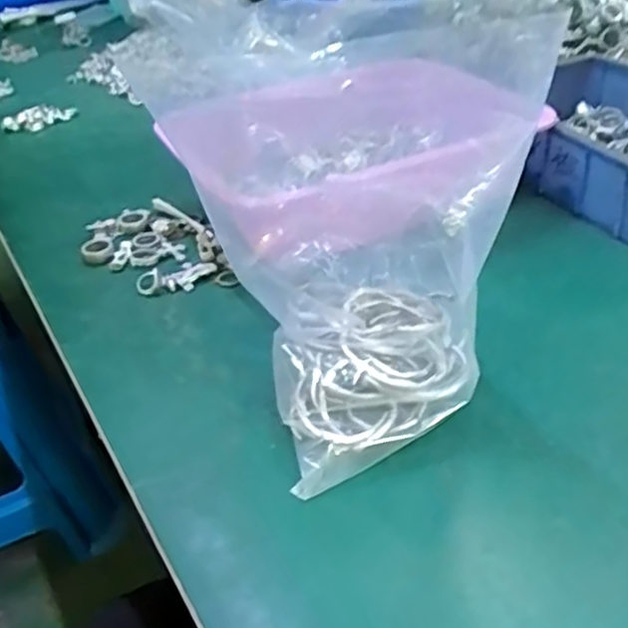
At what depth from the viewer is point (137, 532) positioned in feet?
4.001

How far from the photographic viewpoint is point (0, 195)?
70.7cm

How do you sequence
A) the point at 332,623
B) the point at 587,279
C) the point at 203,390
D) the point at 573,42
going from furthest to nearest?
the point at 573,42
the point at 587,279
the point at 203,390
the point at 332,623

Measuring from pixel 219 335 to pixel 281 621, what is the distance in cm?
23.2

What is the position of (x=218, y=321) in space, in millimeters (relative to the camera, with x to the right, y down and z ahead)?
(-70, 6, 517)

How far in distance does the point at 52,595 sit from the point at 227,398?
3.100 feet

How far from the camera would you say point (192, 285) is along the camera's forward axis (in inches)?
21.76

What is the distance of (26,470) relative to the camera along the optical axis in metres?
1.115

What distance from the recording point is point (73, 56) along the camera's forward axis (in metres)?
1.144

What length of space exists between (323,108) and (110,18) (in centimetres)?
71.4

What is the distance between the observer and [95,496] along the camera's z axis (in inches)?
46.83

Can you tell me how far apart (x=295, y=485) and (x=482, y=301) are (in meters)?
0.199

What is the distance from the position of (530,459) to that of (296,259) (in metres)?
0.188

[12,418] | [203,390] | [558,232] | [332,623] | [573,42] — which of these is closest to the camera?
[332,623]

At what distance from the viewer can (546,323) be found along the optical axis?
47.4 centimetres

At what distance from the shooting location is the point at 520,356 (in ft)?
1.464

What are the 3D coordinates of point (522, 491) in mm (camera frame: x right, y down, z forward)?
(113, 96, 361)

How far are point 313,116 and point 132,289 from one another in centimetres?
29.6

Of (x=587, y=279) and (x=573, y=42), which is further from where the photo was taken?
(x=573, y=42)

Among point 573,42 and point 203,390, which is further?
point 573,42

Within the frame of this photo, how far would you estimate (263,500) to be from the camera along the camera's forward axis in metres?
0.376

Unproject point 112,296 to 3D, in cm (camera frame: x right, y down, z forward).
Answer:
(-15.8, -1.3, 55.3)

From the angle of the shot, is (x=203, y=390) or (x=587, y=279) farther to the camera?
(x=587, y=279)
